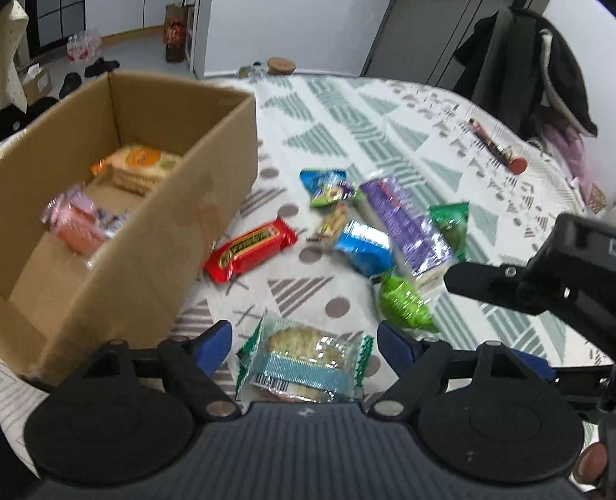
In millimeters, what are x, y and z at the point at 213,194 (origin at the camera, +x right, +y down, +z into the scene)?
(-53, -35, 158)

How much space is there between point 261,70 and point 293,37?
0.262 metres

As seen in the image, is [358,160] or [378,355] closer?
[378,355]

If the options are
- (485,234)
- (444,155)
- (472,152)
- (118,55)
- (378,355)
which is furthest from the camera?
(118,55)

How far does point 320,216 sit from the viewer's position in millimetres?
240

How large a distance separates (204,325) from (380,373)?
11.9 cm

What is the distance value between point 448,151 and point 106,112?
1.444ft

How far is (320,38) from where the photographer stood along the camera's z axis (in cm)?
113.7

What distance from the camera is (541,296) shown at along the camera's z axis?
0.074 m

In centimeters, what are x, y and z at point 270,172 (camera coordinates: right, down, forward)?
(-3.2, -7.8, 25.7)

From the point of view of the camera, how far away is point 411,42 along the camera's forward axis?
3.466 feet

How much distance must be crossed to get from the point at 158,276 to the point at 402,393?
0.374ft

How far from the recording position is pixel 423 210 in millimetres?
286

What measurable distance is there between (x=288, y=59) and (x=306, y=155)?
1262 mm

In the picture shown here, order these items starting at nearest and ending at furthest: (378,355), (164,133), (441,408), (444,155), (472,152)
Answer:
1. (441,408)
2. (378,355)
3. (164,133)
4. (444,155)
5. (472,152)

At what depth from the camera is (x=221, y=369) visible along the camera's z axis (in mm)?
160

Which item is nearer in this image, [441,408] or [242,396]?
[441,408]

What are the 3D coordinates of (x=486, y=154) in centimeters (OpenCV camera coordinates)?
(32.5, -18.1, 41.4)

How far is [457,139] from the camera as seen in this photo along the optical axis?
408 millimetres

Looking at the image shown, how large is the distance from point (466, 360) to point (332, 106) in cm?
38.1

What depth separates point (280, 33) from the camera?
1043 millimetres

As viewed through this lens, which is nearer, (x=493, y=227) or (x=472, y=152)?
(x=493, y=227)

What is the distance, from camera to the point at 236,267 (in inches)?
7.63
